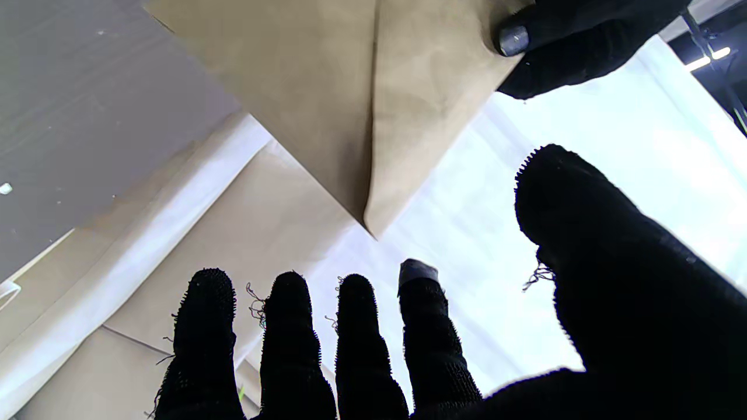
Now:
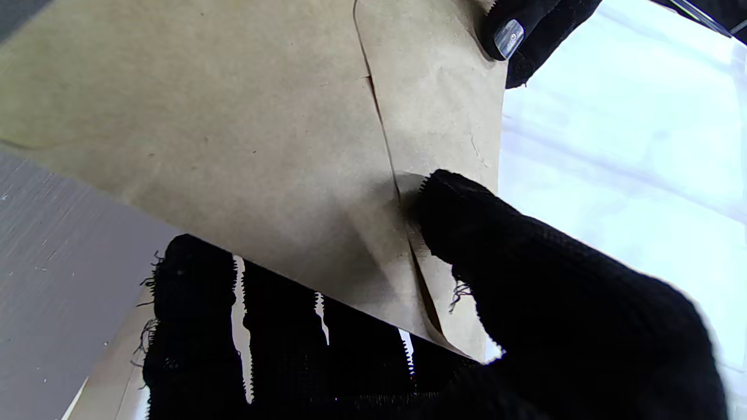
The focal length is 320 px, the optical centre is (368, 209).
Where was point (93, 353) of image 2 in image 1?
[102, 199]
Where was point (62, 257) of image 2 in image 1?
[118, 104]
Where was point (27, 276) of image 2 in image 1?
[87, 106]
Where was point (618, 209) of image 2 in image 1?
hidden
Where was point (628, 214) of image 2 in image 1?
hidden
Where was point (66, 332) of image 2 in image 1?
[92, 170]
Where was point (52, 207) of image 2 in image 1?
[130, 57]
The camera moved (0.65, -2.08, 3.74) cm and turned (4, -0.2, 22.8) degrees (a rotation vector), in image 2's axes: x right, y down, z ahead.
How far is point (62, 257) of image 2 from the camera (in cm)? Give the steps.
In image 1: (118, 104)
Lens distortion: small
With the camera's turn undone = (118, 104) rotated by (-4, 0.2, -22.8) degrees = (106, 231)
Shift in x = 106 - 62 = 44 px
Pixels from centre = 106 - 368 = -262 px
Depth = (focal length * move right - pixels from centre * move ahead) / shift = (320 * 0.65 - (-262) * 3.74) / 44 = (208 - (-979.88)) / 44 = 1187.88 / 44 = 27.0 cm
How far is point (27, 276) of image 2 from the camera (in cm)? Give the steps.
In image 1: (87, 106)
Lens distortion: small
With the camera's turn undone = (87, 106) rotated by (-4, 0.2, -22.8) degrees = (78, 244)
Shift in x = 78 - 27 = 51 px
Pixels from centre = 78 - 368 = -290 px
Depth = (focal length * move right - pixels from centre * move ahead) / shift = (320 * 0.65 - (-290) * 3.74) / 51 = (208 - (-1084.6)) / 51 = 1292.6 / 51 = 25.3 cm
